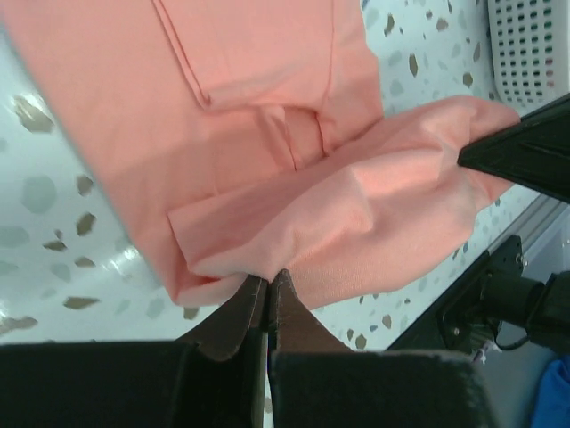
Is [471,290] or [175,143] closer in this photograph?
[175,143]

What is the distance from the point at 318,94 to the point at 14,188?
20.1 cm

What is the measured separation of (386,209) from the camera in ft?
0.58

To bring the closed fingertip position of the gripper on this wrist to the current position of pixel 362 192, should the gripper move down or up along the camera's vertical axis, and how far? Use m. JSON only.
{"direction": "up", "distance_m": 0.036}

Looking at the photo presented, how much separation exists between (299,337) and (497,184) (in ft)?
0.68

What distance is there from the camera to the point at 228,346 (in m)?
0.07

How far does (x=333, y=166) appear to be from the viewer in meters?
0.25

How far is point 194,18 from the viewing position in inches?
8.53

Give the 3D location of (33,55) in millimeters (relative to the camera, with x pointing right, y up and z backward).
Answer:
(-133, 83, -177)

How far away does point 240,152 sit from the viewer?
245 millimetres

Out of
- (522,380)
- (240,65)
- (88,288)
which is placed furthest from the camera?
(522,380)

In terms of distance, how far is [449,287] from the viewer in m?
0.44

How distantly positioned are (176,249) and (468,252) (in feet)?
1.25

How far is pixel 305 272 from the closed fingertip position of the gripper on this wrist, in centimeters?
1.4

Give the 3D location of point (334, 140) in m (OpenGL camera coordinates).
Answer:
(0.035, 0.061, -0.277)

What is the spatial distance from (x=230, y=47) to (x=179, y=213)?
114 millimetres

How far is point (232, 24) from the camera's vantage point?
0.23 m

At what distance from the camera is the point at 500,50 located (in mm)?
387

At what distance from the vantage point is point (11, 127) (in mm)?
176

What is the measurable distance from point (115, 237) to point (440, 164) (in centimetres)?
20.0

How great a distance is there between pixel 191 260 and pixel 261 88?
4.88 inches

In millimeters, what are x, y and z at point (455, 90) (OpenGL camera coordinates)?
(183, 140, -383)

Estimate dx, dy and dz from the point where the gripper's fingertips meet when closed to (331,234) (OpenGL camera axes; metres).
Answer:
(0.026, 0.016, -0.007)

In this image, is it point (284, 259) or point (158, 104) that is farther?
point (158, 104)

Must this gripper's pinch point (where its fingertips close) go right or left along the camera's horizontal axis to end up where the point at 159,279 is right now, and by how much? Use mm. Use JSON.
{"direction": "left", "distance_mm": 78}

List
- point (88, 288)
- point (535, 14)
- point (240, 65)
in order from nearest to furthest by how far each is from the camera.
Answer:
1. point (88, 288)
2. point (240, 65)
3. point (535, 14)

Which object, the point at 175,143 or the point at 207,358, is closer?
the point at 207,358
